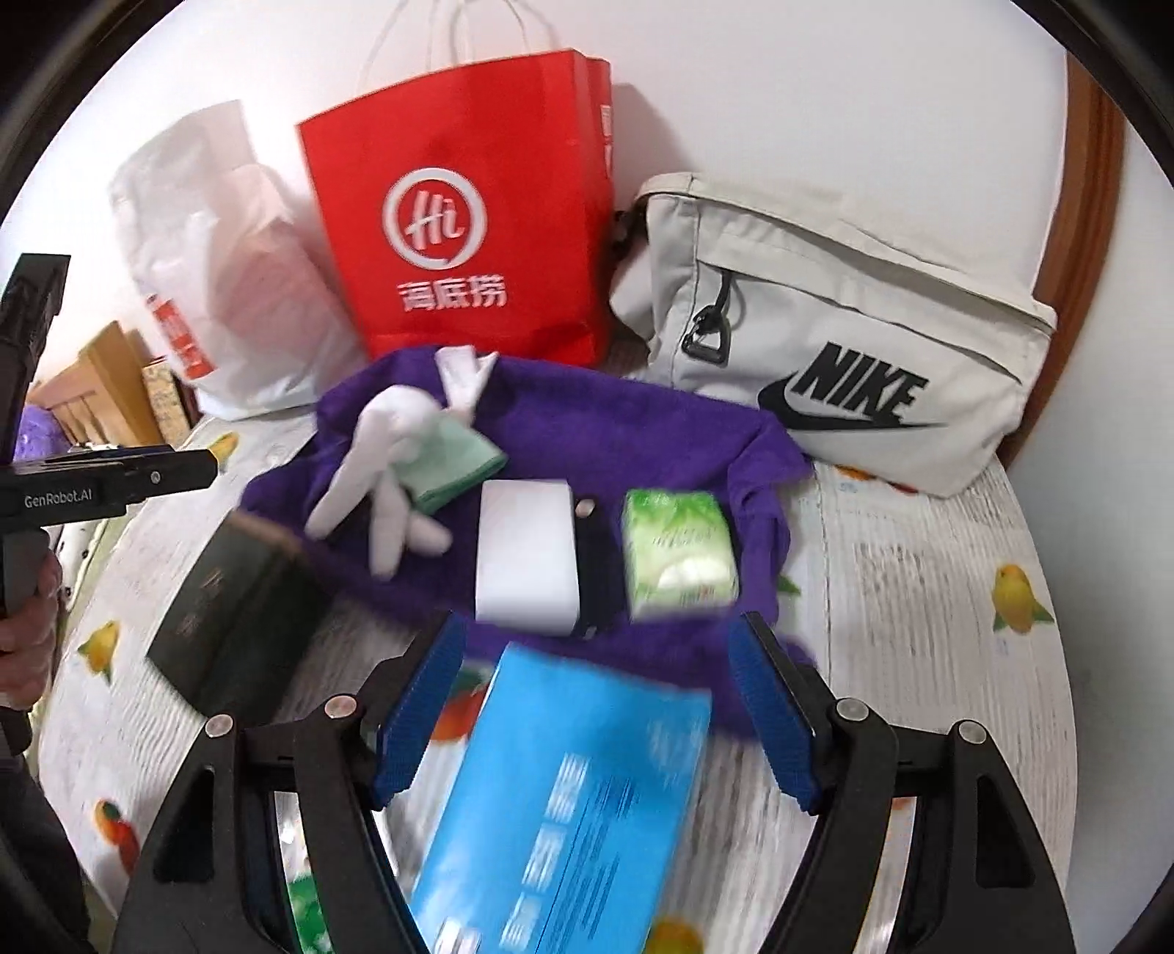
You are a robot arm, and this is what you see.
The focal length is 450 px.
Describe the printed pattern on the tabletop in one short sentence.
The tabletop has a whitish wood-grain look with colourful fruit printed on it.
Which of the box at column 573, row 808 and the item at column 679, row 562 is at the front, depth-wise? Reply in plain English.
It's the box.
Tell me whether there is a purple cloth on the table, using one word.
Yes
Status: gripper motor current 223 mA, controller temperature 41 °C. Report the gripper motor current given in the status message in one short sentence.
The gripper motor current is 223 mA.
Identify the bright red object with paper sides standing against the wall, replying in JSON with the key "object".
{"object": "paper shopping bag"}
